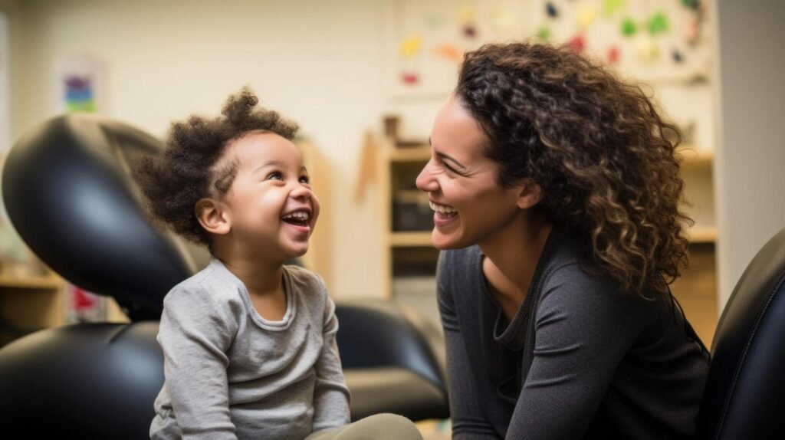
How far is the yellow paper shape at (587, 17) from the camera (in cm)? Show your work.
Opposite edges: (587, 4), (587, 30)
Physical size ≈ 13.4 cm
Size in the image = 30 − 4 = 26 px
Focal length ≈ 780 px
Depth = focal length × physical size ÷ size in the image = 780 × 13.4 ÷ 26 = 402.0 cm
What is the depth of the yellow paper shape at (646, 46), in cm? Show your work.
Opposite edges: (646, 34), (646, 62)
Physical size ≈ 14.7 cm
Size in the image = 62 − 34 = 28 px
Depth = focal length × physical size ÷ size in the image = 780 × 14.7 ÷ 28 = 409.5 cm
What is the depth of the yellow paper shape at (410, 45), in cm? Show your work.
Opposite edges: (399, 46), (421, 46)
Physical size ≈ 12.1 cm
Size in the image = 421 − 399 = 22 px
Depth = focal length × physical size ÷ size in the image = 780 × 12.1 ÷ 22 = 429.0 cm
